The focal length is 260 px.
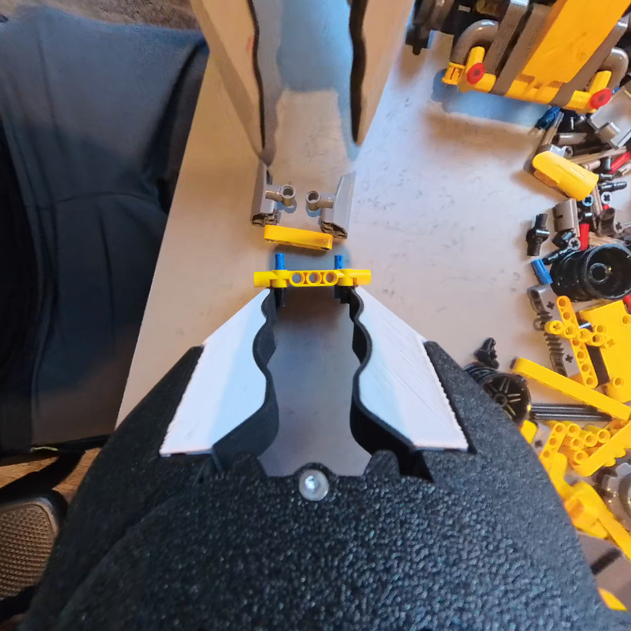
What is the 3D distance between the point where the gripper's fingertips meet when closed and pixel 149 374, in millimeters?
107

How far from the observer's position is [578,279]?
5.70 inches

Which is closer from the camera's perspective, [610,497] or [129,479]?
[129,479]

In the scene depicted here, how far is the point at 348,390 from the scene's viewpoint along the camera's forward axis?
15.6cm

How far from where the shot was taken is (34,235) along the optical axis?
234mm

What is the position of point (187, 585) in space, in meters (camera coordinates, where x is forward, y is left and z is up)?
(0.040, 0.019, -0.040)

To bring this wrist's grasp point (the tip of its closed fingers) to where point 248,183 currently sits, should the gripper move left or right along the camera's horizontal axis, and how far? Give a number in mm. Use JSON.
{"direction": "left", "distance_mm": 39}

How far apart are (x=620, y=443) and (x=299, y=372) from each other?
0.620 feet

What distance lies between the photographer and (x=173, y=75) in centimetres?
28.8

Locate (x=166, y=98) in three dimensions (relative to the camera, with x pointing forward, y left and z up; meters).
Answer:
(0.285, 0.160, 0.234)

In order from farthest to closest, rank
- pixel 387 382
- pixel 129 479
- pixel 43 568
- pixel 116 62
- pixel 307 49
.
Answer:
pixel 116 62
pixel 43 568
pixel 307 49
pixel 387 382
pixel 129 479

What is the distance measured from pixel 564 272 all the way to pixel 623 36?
12.4 centimetres

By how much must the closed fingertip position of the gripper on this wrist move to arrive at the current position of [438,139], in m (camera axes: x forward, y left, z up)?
(0.007, -0.074, 0.092)

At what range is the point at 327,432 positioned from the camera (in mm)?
155

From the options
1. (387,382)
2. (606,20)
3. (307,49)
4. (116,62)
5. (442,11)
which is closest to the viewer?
(387,382)

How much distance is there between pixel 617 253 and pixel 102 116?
16.89 inches

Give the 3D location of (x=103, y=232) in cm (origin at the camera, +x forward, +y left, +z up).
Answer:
(25.5, 20.5, 8.0)

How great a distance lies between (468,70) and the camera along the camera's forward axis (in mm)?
133

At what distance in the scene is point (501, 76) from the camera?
13.3 cm

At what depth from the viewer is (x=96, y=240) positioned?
0.829 ft

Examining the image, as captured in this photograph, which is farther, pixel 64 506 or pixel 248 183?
pixel 64 506

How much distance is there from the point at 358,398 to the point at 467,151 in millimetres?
169

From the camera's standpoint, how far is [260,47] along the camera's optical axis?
157 mm

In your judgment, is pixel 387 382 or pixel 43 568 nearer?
pixel 387 382

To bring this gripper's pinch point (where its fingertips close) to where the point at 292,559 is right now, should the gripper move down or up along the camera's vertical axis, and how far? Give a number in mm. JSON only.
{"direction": "down", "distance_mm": 53}

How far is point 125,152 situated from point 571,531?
1.280 feet

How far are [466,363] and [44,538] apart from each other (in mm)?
317
